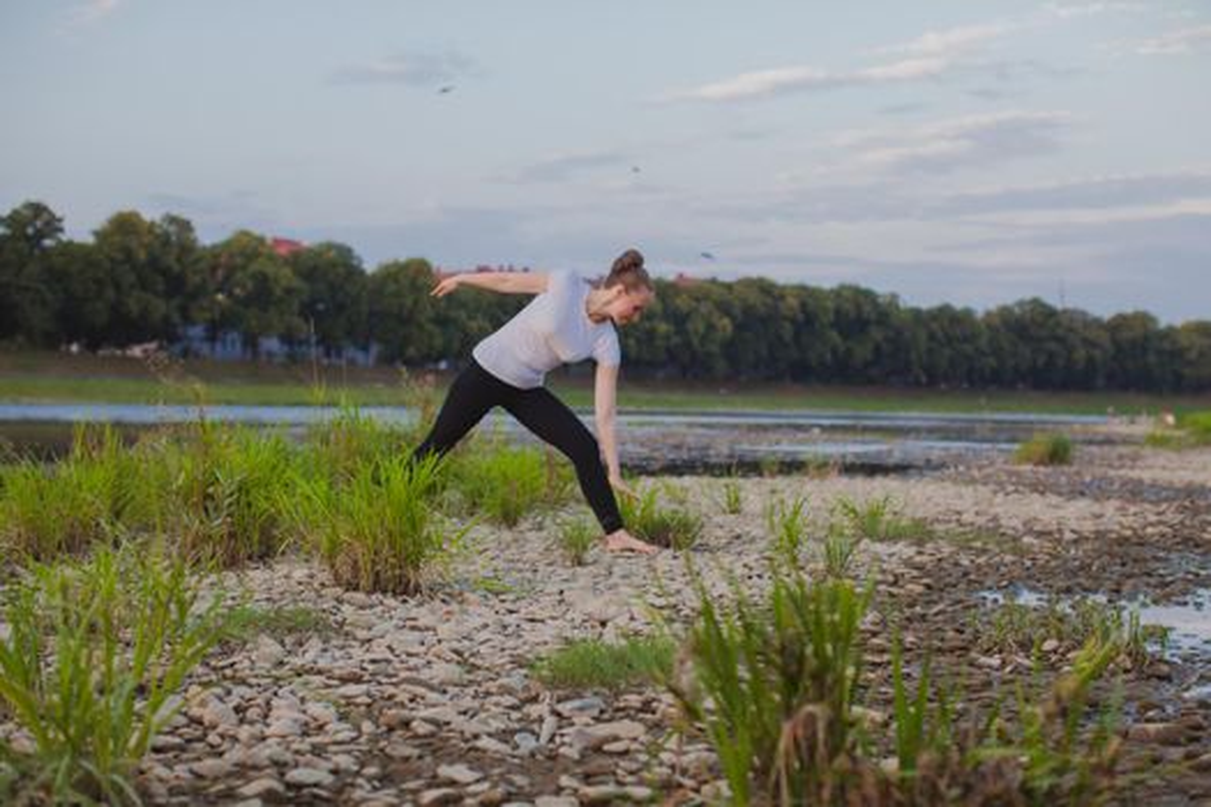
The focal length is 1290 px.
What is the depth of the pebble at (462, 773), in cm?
460.9
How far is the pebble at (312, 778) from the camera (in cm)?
452.7
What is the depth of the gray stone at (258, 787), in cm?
437.9
